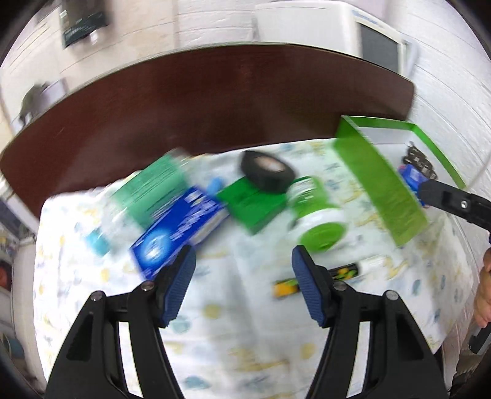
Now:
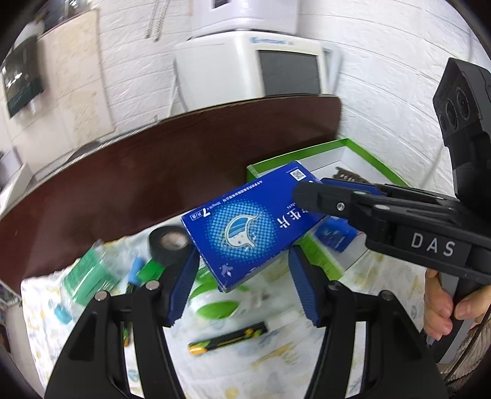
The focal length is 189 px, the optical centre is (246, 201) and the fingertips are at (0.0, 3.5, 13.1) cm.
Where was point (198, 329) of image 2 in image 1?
[282, 266]
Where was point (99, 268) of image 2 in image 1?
[175, 174]
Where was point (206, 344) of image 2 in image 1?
[296, 282]
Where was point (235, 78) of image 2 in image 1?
[339, 38]
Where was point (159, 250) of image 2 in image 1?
[255, 168]
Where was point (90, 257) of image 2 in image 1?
[162, 163]
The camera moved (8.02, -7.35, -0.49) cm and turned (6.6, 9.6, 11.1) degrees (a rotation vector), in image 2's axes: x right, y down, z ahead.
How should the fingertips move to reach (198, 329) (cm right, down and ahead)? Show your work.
Match in image 1: (282, 266)
Lens distortion: too large to triangulate
Depth ≈ 18.3 cm
Right of the camera ≈ -5.7 cm
Down from the camera ≈ 15.5 cm
Offset = (right, down, depth) − fingertips = (-5.7, 15.5, 18.3) − (0.0, 3.5, 13.1) = (-5.7, 12.0, 5.2) cm
If I closed now, would that point be between the fingertips? no
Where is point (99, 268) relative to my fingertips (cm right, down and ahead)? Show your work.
Match in image 1: (175, 174)
Lens distortion: too large to triangulate
Depth ≈ 17.4 cm
Right of the camera ≈ -18.6 cm
Down from the camera ≈ 8.5 cm
Offset = (right, down, depth) − fingertips = (-18.6, 8.5, 17.4) − (0.0, 3.5, 13.1) = (-18.6, 5.0, 4.3) cm
If I closed now, would that point be between the fingertips? no
